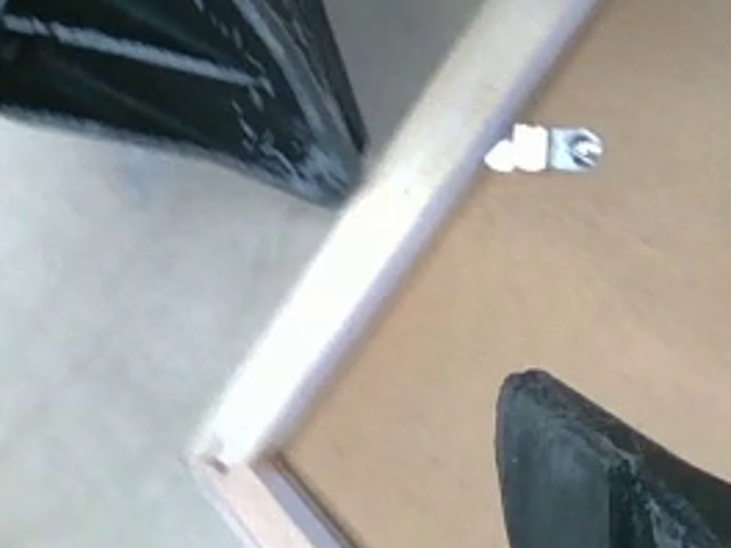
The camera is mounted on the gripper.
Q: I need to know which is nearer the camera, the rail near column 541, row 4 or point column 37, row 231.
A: rail near column 541, row 4
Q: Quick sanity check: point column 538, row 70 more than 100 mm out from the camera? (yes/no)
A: Yes.
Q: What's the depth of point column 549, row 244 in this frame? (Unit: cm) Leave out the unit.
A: 23.3
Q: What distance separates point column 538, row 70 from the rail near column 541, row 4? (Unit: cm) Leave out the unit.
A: 1.3
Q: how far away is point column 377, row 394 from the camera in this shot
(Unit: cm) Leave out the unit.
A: 25.5
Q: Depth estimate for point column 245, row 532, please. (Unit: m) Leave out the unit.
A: 0.263
